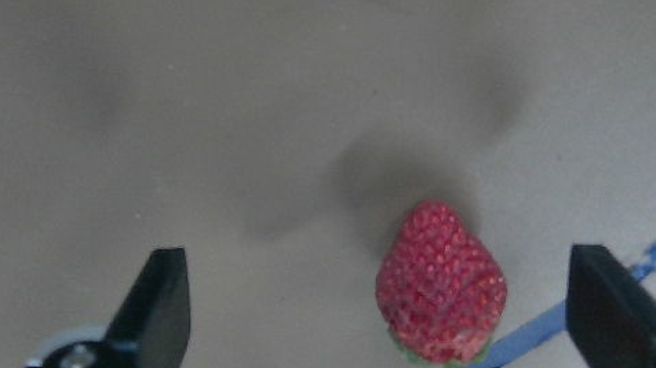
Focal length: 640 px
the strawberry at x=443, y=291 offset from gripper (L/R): Right by 0.015 meters
